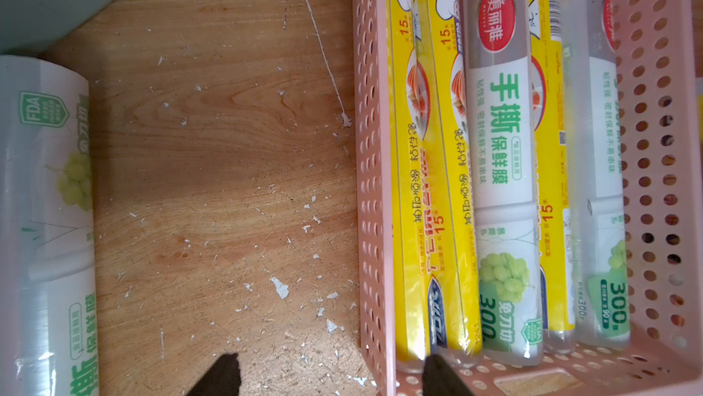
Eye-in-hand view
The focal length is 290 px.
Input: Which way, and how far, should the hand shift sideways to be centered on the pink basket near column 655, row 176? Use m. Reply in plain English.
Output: The off-center distance of the pink basket near column 655, row 176 from the gripper centerline is 0.27 metres right.
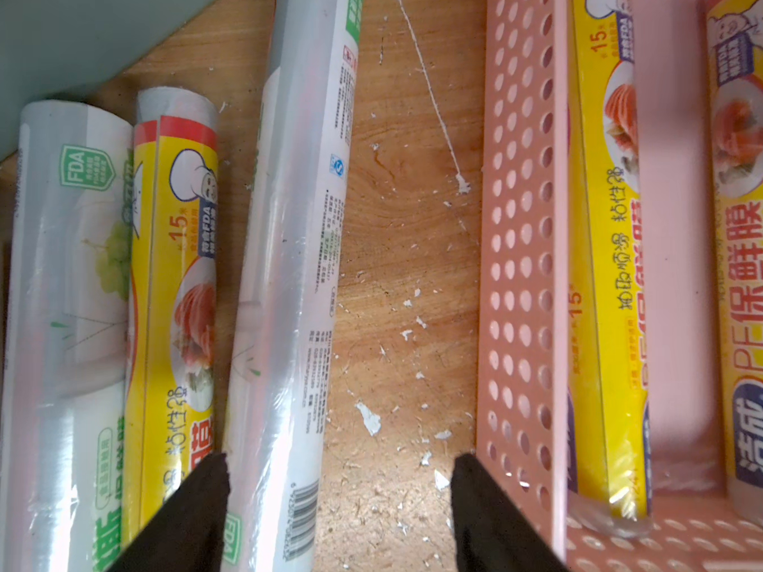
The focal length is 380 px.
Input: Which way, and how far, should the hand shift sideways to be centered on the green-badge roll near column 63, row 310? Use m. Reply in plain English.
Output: The off-center distance of the green-badge roll near column 63, row 310 from the gripper centerline is 0.12 metres left.
